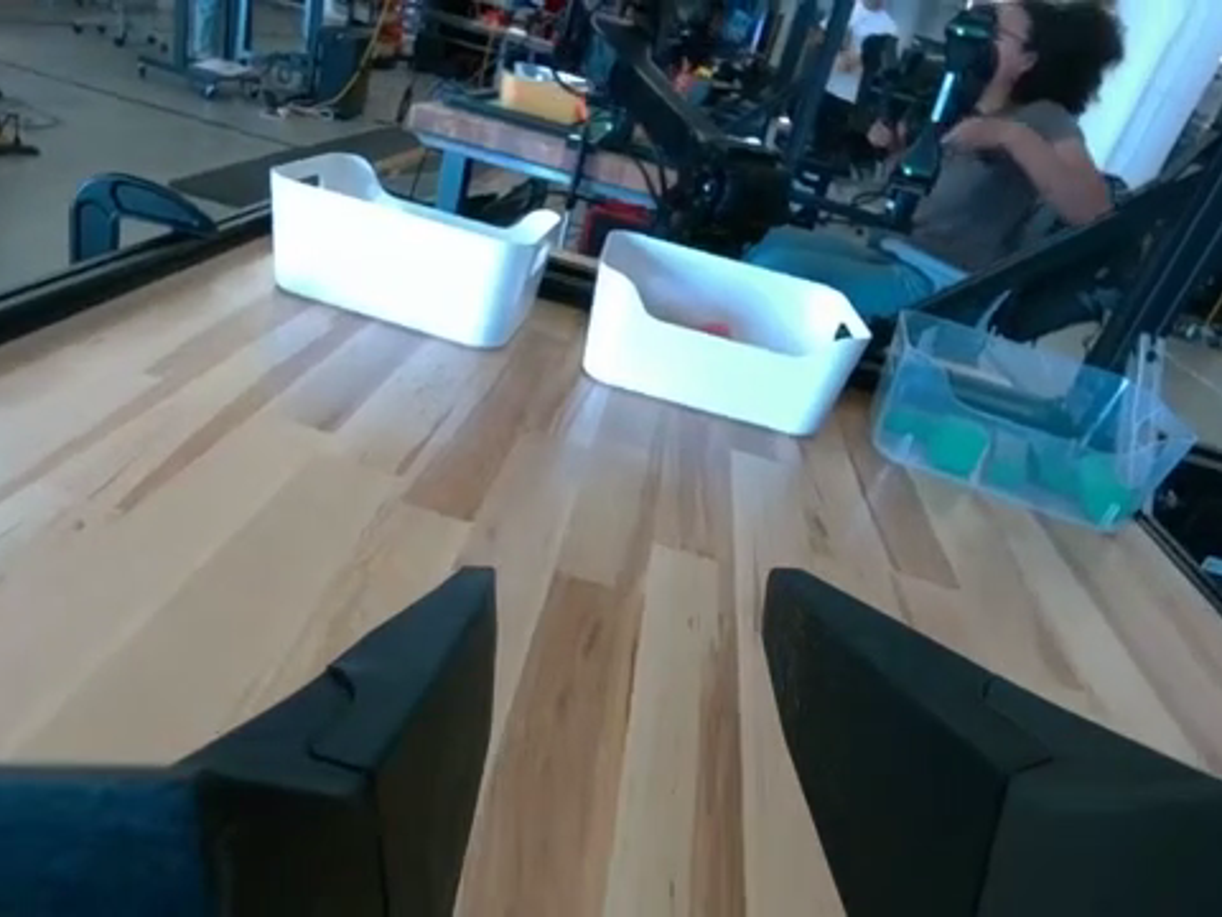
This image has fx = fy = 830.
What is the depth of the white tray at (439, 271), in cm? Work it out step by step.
Physical size: about 8.6 cm
Edges: (380, 320), (413, 205)
Apparent size = sqrt((413 - 380)^2 + (320 - 205)^2) = 120 px
Distance from the camera = focal length * physical size / apparent size = 830 * 8.6 / 120 = 59.5 cm
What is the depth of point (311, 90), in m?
4.770
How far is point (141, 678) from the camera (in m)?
0.275
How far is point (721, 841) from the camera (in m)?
0.274
